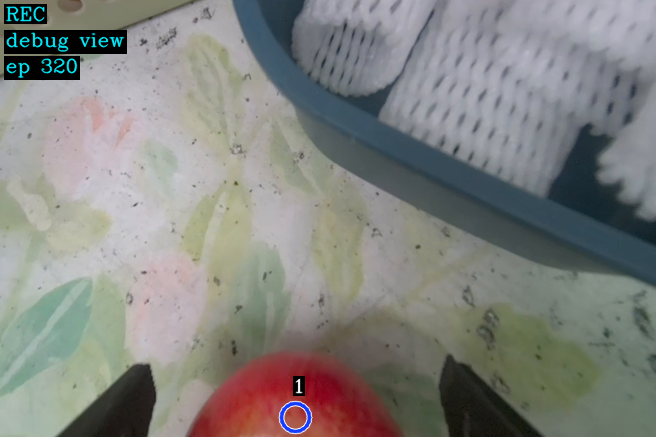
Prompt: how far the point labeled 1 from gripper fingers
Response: ~0.6 inches

